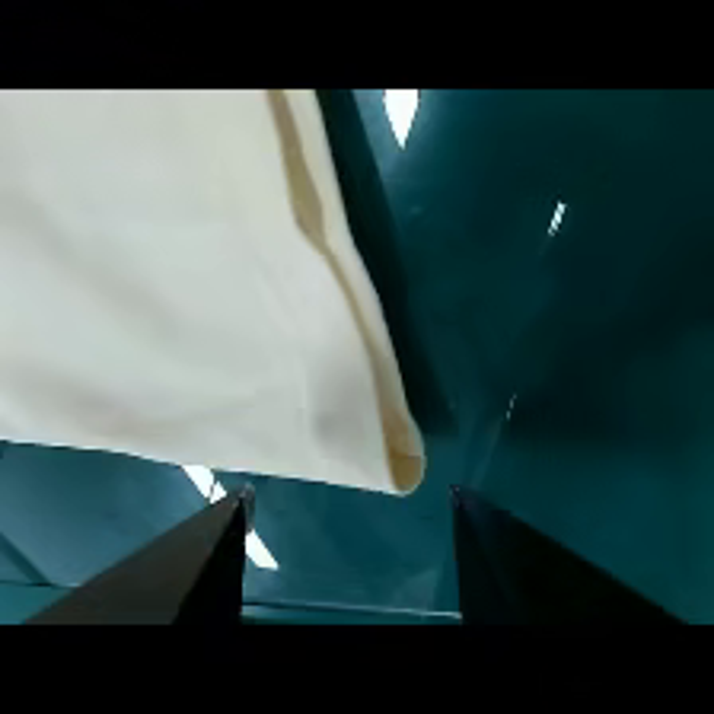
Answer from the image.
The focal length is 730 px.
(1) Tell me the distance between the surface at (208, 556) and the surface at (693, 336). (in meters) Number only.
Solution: 0.119
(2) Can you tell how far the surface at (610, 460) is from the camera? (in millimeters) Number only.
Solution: 200
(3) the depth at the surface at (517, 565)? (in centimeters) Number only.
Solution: 12.8
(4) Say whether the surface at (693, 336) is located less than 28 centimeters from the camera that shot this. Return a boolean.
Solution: true
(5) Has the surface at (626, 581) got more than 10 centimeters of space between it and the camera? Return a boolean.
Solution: true
